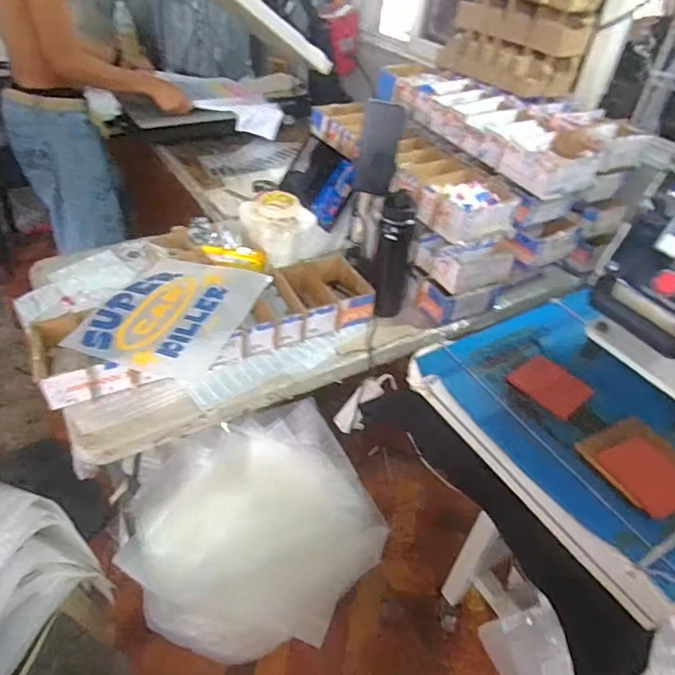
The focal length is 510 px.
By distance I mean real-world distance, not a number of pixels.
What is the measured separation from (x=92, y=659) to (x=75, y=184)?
1.44 meters

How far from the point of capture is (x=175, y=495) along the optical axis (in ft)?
3.90

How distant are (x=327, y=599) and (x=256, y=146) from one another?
153.2 cm

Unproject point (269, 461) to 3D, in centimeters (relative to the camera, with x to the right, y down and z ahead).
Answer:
(-16.8, 30.3, 125.0)

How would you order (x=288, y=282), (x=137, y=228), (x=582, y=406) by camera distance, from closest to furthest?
(x=582, y=406)
(x=288, y=282)
(x=137, y=228)

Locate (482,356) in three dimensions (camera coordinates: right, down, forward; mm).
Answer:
(217, 28, 762)

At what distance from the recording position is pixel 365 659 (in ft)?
4.29

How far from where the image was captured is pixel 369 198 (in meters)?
1.15

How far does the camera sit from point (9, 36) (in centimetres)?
140.4

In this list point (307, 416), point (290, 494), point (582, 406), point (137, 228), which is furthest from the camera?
point (137, 228)

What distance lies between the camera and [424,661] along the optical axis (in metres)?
1.32

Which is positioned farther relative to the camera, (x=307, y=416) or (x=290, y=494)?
(x=307, y=416)

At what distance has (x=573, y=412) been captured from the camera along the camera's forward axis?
0.68 m

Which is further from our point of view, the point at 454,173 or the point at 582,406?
the point at 454,173

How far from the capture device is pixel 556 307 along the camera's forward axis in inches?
34.84

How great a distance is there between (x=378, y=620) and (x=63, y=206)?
65.64 inches

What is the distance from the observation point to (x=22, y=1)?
4.508ft

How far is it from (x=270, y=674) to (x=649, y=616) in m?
1.04

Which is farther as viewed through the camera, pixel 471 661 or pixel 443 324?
pixel 471 661

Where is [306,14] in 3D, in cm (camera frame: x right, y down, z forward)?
(-12.1, -125.7, 198.3)

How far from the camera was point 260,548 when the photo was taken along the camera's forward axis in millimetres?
1096

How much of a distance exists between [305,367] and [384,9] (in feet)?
6.25

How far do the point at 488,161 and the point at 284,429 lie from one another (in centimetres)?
80.7
